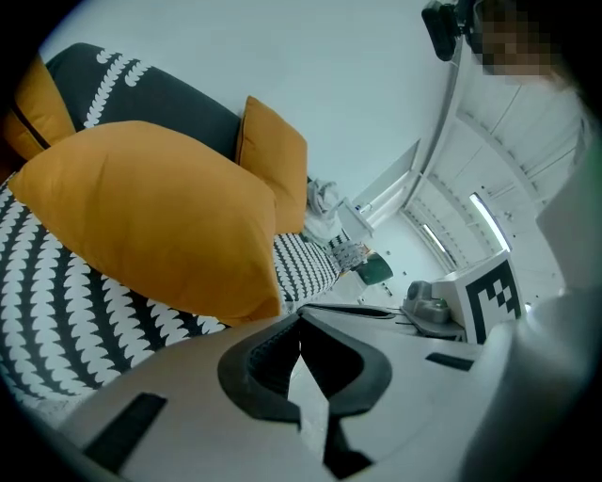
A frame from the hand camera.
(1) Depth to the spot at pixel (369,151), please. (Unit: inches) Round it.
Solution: It's roughly 43 in from the lens.
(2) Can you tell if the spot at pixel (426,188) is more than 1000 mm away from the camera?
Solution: Yes
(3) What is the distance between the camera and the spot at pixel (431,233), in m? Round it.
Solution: Maybe 3.89 m.
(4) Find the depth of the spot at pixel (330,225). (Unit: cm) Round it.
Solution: Depth: 92 cm.
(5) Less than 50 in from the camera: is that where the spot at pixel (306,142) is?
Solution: Yes
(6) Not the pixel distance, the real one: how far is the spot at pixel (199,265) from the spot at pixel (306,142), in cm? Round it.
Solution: My estimate is 77 cm.
